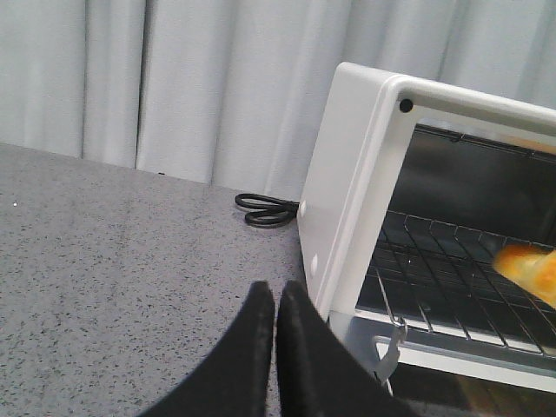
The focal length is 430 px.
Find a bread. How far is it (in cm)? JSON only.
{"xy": [527, 265], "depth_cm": 31.2}
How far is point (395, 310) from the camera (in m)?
0.319
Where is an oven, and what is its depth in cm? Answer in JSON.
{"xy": [431, 175], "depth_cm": 49.8}
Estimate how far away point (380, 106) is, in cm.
24.5
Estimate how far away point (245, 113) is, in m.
0.610
